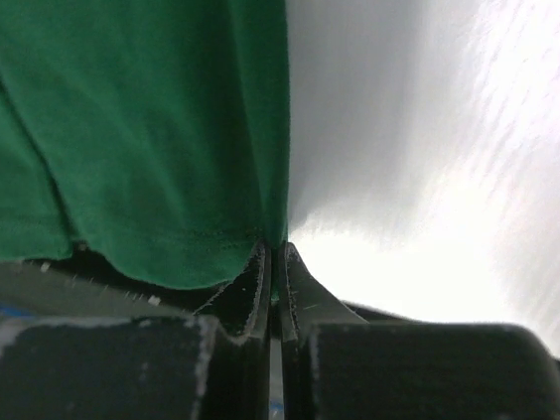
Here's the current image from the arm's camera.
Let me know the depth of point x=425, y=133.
roughly 5.2 inches

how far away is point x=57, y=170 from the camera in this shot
roughly 7.1 inches

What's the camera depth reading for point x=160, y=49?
roughly 5.1 inches

